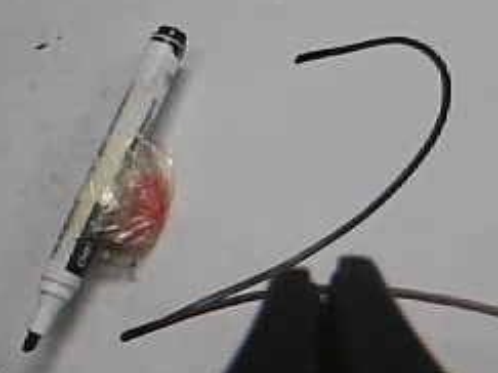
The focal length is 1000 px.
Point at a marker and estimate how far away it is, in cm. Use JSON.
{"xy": [162, 60], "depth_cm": 41.3}
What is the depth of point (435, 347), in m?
0.33
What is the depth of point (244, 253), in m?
0.38
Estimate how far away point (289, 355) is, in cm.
9.0
